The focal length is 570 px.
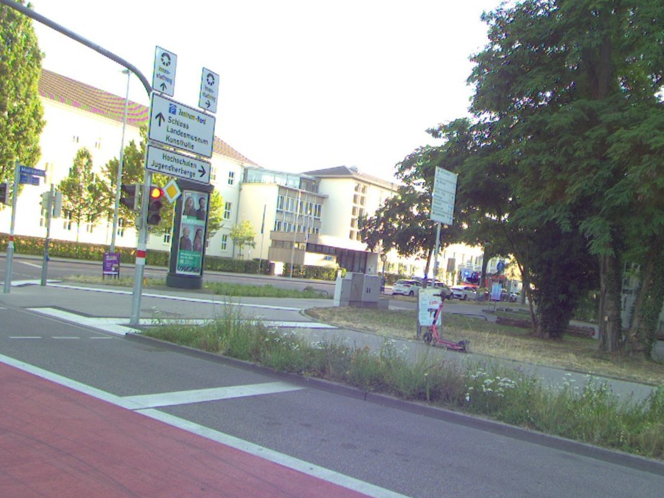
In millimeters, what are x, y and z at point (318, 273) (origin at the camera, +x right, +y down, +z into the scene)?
(-1413, 2569, 62504)

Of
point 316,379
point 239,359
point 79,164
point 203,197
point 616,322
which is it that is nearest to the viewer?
point 316,379

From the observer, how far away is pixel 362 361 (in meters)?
8.79

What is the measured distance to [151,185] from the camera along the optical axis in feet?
160

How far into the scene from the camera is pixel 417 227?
35.1 metres

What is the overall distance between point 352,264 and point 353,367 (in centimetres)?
6671

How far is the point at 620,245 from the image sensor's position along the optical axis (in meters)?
19.5

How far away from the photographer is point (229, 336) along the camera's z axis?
32.5 ft

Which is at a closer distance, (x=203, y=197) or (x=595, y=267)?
(x=595, y=267)

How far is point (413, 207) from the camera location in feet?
116

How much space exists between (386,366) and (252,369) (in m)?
2.18

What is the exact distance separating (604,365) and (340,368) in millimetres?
7264

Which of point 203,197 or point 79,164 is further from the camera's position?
point 79,164

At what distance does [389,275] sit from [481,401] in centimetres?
6875

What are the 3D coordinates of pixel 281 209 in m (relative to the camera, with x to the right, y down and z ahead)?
(-6.67, -4.97, 75.75)

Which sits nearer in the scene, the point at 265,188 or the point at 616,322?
the point at 616,322

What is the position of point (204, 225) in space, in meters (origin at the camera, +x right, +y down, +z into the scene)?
(-5.46, -0.95, 24.68)

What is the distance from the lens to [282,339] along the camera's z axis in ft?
31.8

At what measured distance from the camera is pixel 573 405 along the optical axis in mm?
7067

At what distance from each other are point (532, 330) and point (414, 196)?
46.1 ft

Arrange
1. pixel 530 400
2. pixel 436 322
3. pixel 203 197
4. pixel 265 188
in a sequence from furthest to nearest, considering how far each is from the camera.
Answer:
pixel 265 188 > pixel 203 197 > pixel 436 322 > pixel 530 400

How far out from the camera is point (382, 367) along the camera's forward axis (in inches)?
334

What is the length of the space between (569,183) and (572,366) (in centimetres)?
497
